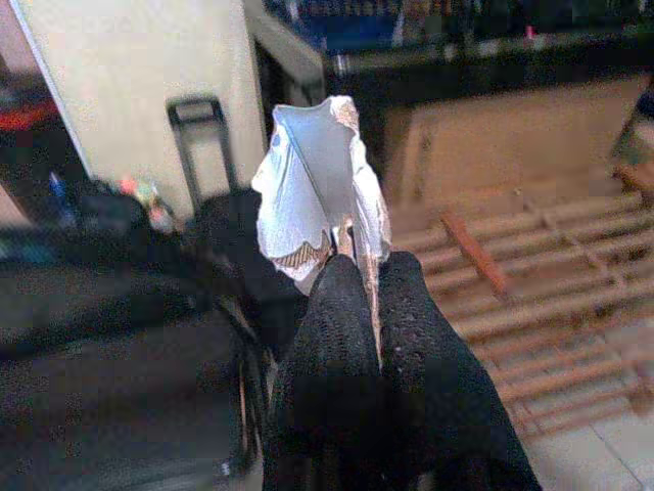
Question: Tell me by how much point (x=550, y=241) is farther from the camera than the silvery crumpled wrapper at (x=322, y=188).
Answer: 47.1 centimeters

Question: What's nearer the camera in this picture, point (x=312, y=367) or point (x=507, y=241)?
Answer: Point (x=312, y=367)

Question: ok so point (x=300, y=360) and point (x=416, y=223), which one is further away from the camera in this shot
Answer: Point (x=416, y=223)

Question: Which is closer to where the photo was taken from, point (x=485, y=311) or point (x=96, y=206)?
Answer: Point (x=485, y=311)

